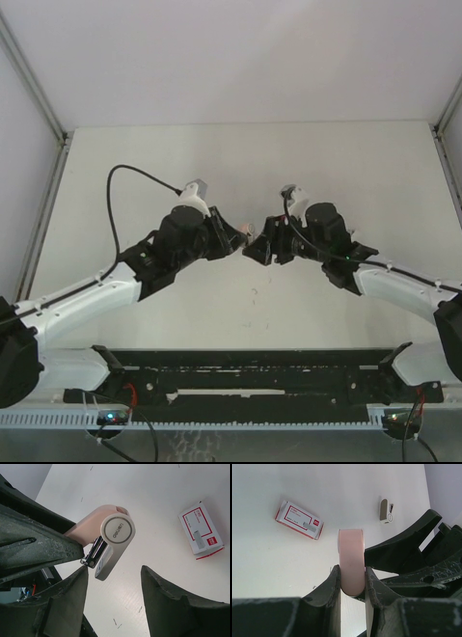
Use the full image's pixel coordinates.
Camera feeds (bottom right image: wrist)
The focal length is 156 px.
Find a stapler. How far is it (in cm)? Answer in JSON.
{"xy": [351, 554], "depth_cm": 13.7}
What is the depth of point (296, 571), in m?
0.28
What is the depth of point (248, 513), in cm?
23.5
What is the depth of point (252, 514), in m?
0.24
